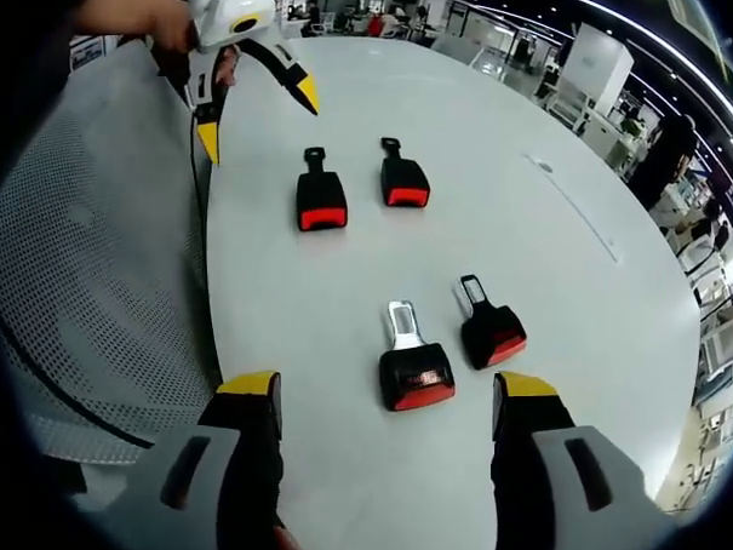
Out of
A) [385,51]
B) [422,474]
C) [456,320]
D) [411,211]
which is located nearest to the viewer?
[422,474]

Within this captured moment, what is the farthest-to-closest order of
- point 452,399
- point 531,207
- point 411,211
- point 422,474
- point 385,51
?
1. point 385,51
2. point 531,207
3. point 411,211
4. point 452,399
5. point 422,474

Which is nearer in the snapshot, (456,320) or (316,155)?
(456,320)

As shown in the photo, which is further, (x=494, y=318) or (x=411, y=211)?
(x=411, y=211)

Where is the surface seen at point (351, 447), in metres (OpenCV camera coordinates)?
(-0.013, 0.138, 0.172)

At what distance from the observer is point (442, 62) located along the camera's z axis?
0.96 metres

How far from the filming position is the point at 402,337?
22.7 centimetres

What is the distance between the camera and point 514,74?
2.53 meters

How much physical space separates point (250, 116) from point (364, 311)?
49.2 cm

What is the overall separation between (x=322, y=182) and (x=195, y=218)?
0.18 meters

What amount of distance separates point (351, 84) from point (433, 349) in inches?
28.54

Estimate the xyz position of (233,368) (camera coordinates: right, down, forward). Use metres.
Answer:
(-0.116, 0.082, 0.191)

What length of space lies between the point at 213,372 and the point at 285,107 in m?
0.55

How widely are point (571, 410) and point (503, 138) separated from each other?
0.63m

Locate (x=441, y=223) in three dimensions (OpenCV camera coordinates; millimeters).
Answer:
(97, -67, 319)

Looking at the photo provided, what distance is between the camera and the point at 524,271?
0.30m

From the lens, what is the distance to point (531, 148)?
0.55 m

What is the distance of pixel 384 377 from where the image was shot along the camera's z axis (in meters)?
0.20

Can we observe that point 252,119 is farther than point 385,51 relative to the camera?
No

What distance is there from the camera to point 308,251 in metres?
0.27

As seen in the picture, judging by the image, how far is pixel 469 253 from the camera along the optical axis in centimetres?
29.7

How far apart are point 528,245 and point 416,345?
24.8 cm

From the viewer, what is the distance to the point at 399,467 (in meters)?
0.17
